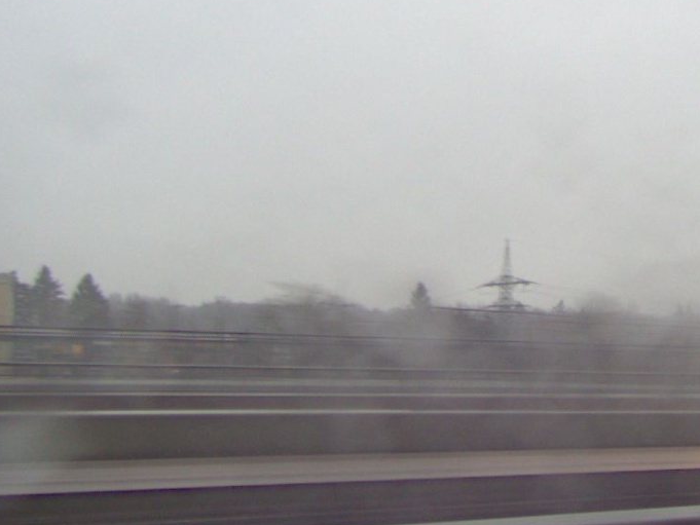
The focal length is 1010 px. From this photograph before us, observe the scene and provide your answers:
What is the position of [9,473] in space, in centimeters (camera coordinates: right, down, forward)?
(-111, 68, 353)

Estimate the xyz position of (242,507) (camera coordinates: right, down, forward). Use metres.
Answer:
(-0.42, 0.94, 4.08)

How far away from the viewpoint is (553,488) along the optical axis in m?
4.67

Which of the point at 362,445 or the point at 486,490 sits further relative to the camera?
the point at 486,490

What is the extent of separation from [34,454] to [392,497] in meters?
1.34

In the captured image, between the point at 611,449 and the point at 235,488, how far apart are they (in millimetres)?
1677

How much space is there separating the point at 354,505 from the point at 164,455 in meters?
0.75

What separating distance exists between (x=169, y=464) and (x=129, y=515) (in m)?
0.31

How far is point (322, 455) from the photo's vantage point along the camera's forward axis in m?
3.94

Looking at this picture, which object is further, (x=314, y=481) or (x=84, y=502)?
(x=314, y=481)

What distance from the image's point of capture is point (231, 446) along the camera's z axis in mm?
3740

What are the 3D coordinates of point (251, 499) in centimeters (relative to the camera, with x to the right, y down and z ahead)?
(-39, 92, 413)

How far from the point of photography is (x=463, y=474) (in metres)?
4.46

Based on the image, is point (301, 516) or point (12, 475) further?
point (301, 516)

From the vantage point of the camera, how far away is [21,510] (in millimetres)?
3647

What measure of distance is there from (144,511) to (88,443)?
547 mm

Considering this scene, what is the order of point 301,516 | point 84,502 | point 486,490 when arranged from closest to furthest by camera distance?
point 84,502
point 301,516
point 486,490

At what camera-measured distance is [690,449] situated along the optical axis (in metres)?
4.69

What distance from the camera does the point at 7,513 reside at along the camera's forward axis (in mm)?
3588

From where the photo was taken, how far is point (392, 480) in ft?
14.0

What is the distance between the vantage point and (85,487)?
155 inches

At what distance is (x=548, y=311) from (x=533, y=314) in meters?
0.37

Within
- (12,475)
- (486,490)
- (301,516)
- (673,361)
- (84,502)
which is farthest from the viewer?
(673,361)
